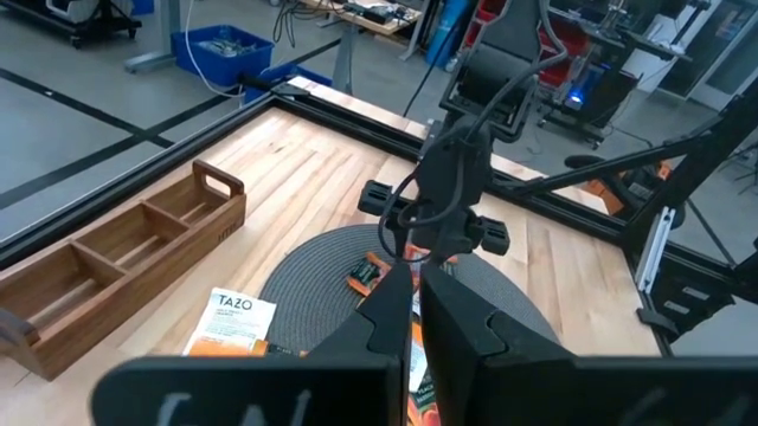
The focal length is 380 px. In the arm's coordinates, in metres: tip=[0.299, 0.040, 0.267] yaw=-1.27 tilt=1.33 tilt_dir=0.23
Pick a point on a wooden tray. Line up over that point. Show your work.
Wooden tray: at (77, 291)
Going straight down, the gripper lands: below the image
Gap right in the image: about -0.230 m
Gap up in the image: about 0.171 m
Image right, in the arm's axes = (cos(yaw), sin(yaw)) = (cos(-1.27), sin(-1.27)) = (0.296, -0.955)
Image up, in the arm's axes = (-sin(yaw), cos(yaw)) = (0.955, 0.296)
Move = gap right * image right + gap up * image up = -0.230 * (0.296, -0.955) + 0.171 * (0.955, 0.296) = (0.095, 0.270) m
Target = tip + move = (0.299, 0.040) + (0.095, 0.270) = (0.394, 0.310) m
Distance to move = sqrt(0.095^2 + 0.270^2) = 0.286 m
Already lined up (within 0.02 m)? 0.286 >= 0.02, so no
